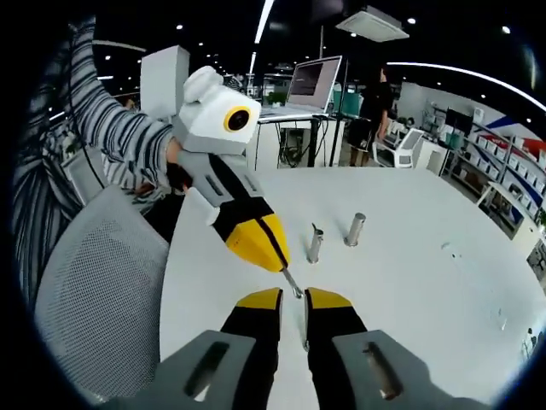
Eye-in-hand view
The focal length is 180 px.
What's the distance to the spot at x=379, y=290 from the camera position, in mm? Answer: 236
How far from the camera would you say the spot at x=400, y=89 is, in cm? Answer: 401
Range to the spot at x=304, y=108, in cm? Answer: 65
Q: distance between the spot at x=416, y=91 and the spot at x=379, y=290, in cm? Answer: 646
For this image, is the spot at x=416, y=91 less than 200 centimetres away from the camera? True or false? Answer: false
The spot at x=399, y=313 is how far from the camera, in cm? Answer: 20
